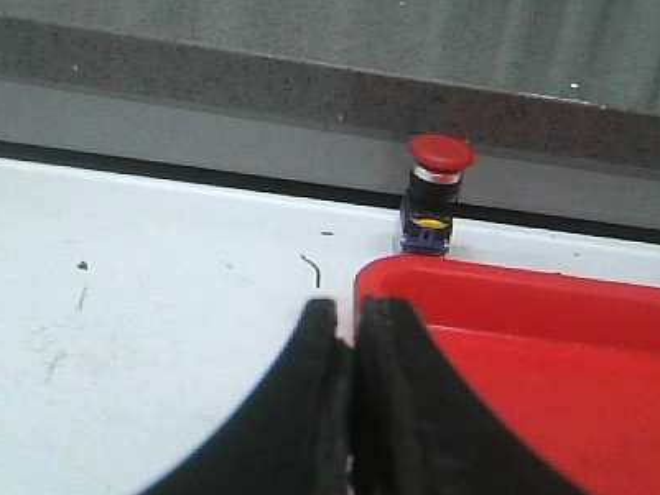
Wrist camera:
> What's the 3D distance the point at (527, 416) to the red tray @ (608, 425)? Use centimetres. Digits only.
4.0
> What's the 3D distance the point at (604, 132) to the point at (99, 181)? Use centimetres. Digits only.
33.0
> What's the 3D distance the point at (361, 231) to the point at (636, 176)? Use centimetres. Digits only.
19.1
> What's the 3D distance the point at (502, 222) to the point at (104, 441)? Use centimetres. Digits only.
32.1
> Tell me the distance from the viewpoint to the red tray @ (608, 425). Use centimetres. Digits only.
38.9
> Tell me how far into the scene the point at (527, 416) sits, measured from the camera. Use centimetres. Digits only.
38.6
